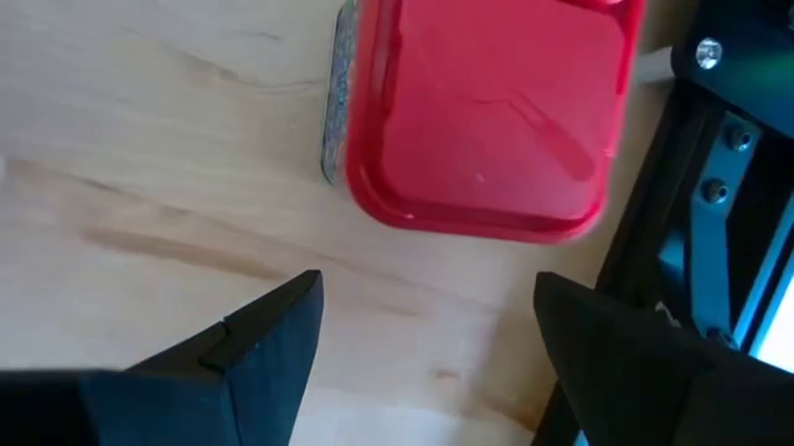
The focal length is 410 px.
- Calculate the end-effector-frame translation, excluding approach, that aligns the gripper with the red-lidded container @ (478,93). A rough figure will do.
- Right 2 mm / up 52 mm
